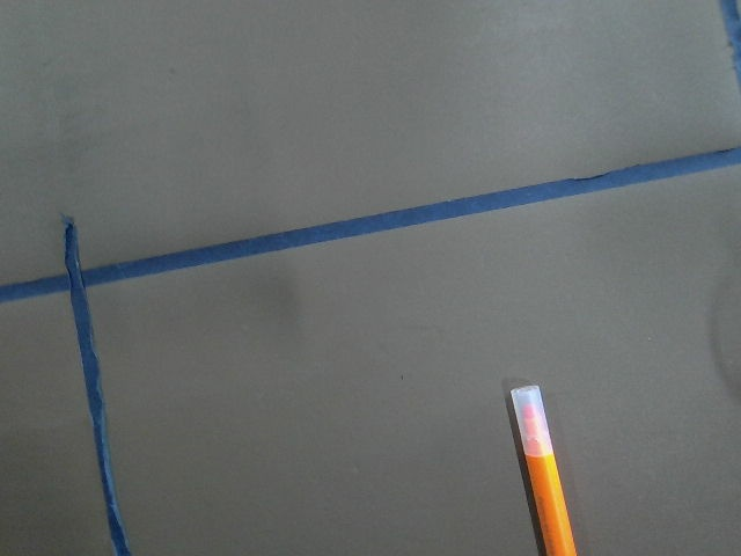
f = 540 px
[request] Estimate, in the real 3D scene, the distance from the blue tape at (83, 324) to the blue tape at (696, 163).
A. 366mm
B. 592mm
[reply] A
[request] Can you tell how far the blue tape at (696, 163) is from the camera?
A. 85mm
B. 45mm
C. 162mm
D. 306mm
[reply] D
